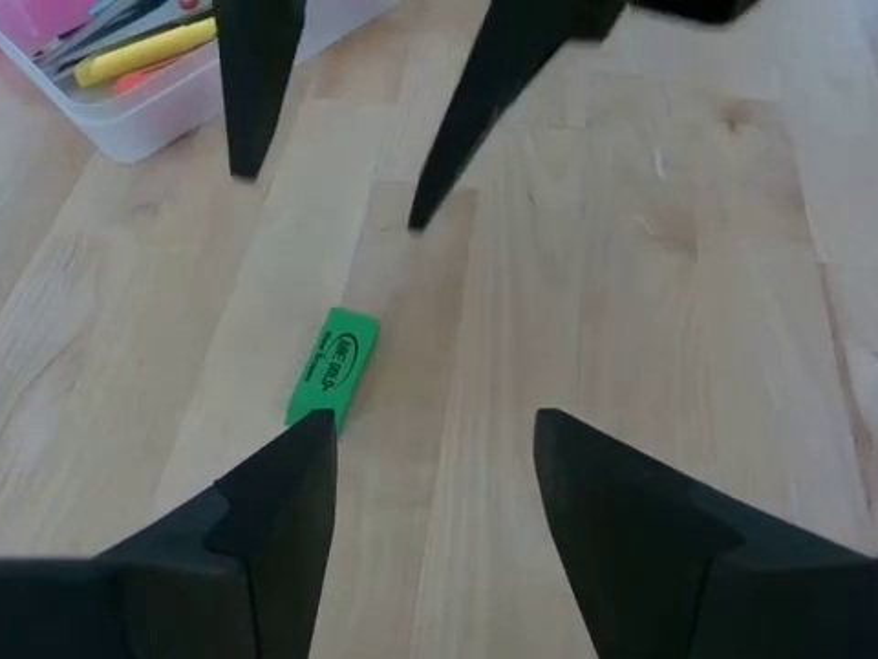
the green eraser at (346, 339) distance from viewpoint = 22.3 cm
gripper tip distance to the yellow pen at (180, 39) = 29.4 cm
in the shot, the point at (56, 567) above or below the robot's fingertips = below
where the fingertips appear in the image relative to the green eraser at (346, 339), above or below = below
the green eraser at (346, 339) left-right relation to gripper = left
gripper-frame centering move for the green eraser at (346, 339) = 2.5 cm left, then 2.2 cm down
